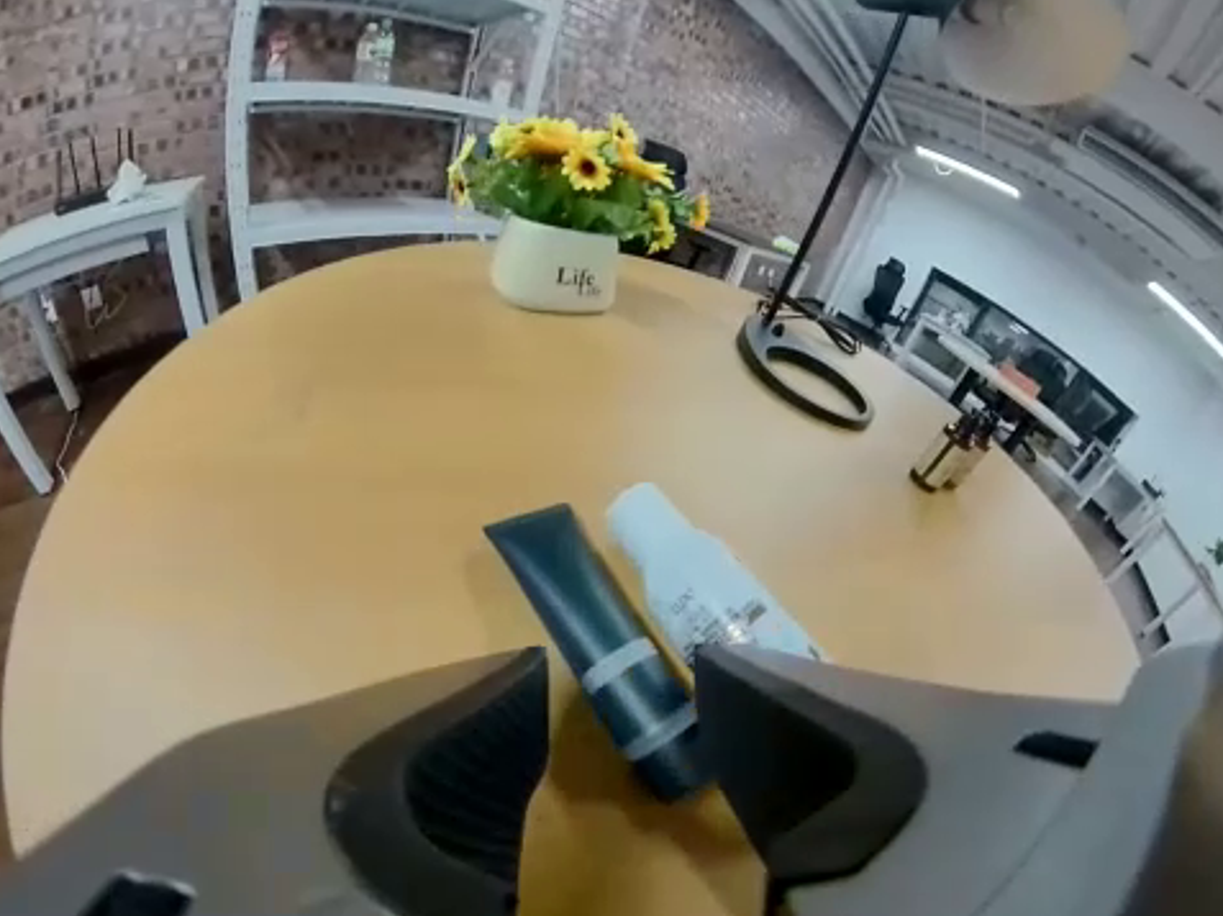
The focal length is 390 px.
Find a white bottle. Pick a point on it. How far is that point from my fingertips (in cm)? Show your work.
Where the fingertips would meet: at (637, 627), depth: about 11.0 cm
White bottle: at (698, 573), depth: about 12.5 cm
Ahead = object depth - fingertip depth = 12.5 - 11.0 = 1.5 cm
Right of the fingertips: about 2.1 cm
Down from the fingertips: about -1.1 cm
Total distance = sqrt(ahead^2 + right^2 + down^2) = sqrt(1.5^2 + 2.1^2 + (-1.1)^2) = 2.8 cm
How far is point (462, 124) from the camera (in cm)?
143.5
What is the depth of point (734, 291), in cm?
67.8
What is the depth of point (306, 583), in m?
0.115
